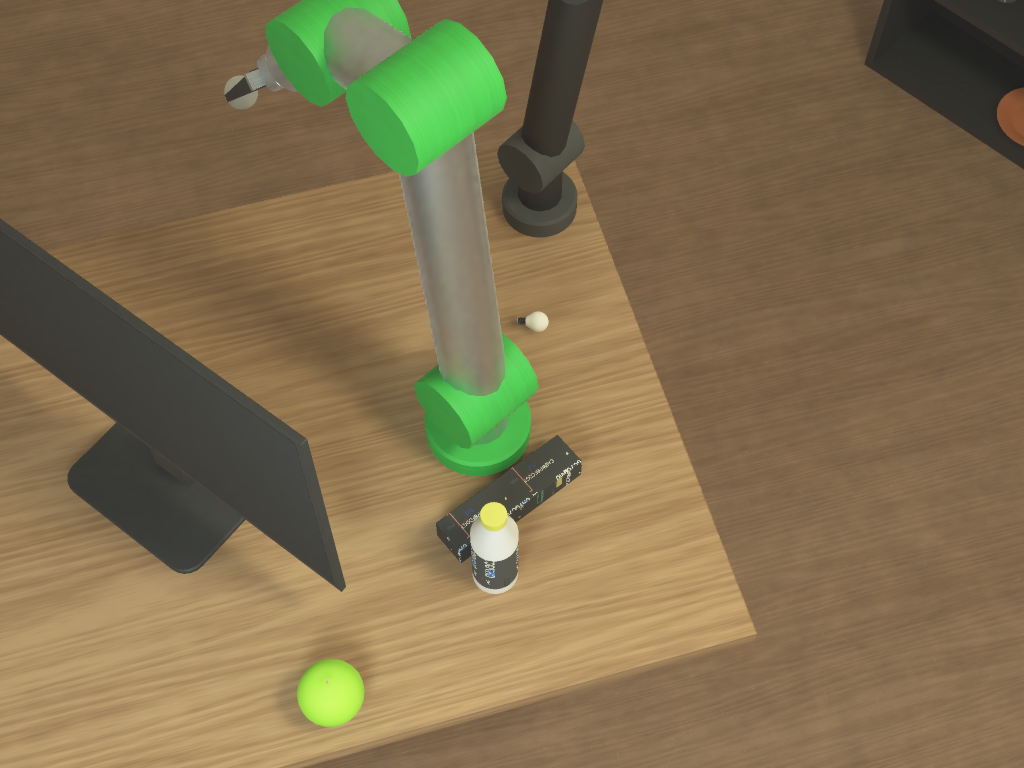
[request] Tell me how far into the scene the bulb at <534, 321> sits, measured from the camera. Measure in m.
[reply] ~1.93 m
[request] Give me the depth of the spot at <517, 216>. Measure in m.
[reply] ~2.01 m
[request] distance camera the box at <513, 492>
Measure in m.
[reply] ~1.80 m
[request] Could you estimate how far the bottle at <494, 549> is from the camera, in m?
[reply] ~1.67 m
